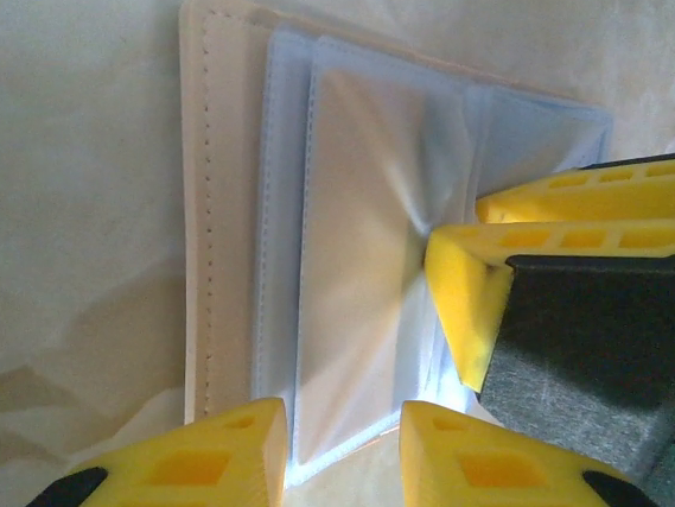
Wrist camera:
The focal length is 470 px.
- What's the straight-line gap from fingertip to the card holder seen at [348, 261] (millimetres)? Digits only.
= 35
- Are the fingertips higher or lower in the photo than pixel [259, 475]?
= higher
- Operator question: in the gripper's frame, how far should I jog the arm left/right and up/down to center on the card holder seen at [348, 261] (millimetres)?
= right by 1 and up by 22
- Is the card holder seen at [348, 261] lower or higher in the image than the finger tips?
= higher
